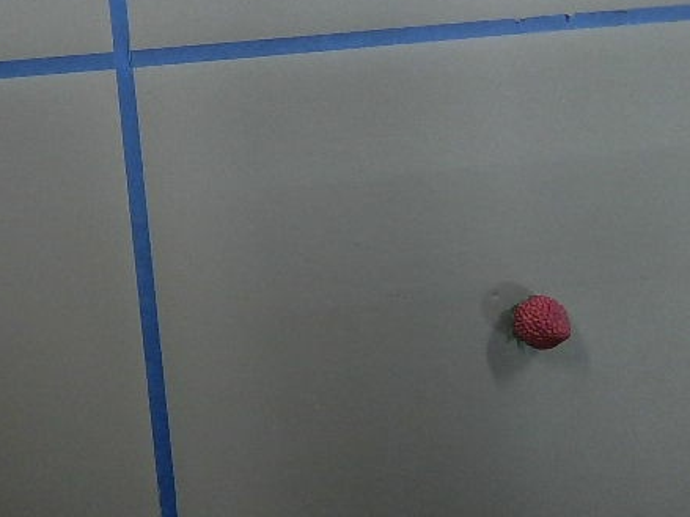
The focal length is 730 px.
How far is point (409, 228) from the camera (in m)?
0.434
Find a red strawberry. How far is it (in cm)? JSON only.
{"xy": [539, 316], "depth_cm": 41.4}
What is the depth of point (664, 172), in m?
0.444
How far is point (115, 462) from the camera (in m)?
0.424
